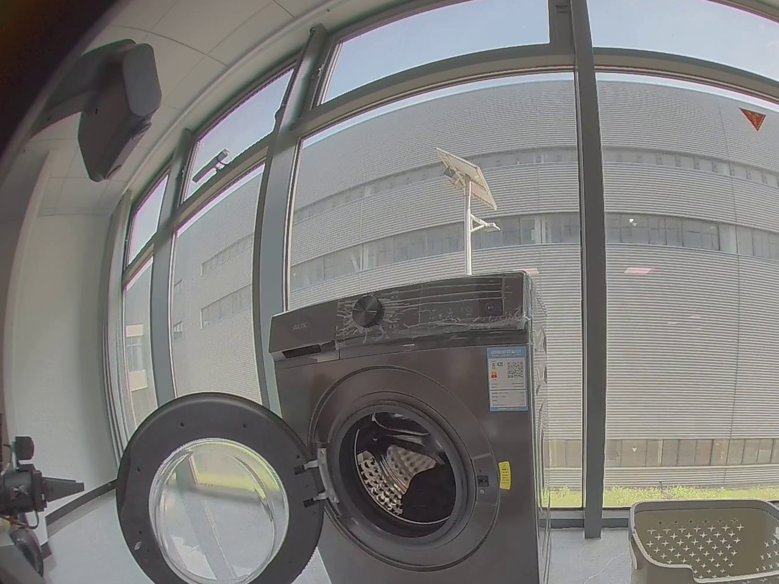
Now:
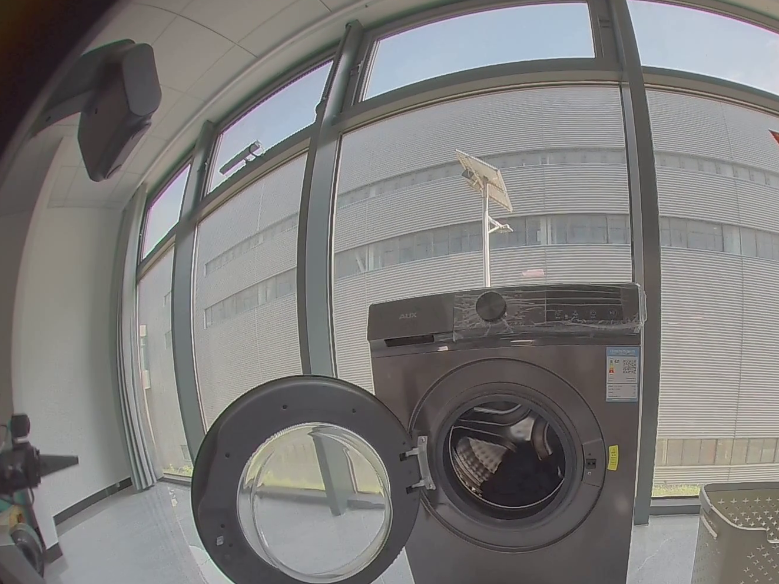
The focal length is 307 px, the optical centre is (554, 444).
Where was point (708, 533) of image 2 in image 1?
[635, 564]
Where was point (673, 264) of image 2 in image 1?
[623, 253]
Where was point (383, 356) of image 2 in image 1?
[284, 368]
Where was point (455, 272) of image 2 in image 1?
[399, 274]
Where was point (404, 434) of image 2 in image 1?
[299, 447]
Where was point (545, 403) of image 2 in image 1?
[429, 414]
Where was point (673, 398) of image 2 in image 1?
[627, 402]
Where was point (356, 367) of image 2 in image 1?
hidden
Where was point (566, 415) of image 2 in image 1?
[451, 426]
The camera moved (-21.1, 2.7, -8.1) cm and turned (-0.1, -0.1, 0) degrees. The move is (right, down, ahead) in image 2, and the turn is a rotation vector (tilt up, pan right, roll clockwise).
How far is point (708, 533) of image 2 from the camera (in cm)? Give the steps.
Same point in image 1: (635, 564)
Lens distortion: too large to triangulate
Estimated depth ~ 68.7 cm
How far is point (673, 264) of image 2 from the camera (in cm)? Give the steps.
Same point in image 1: (623, 253)
Lens distortion: too large to triangulate
Estimated depth ~ 101.9 cm
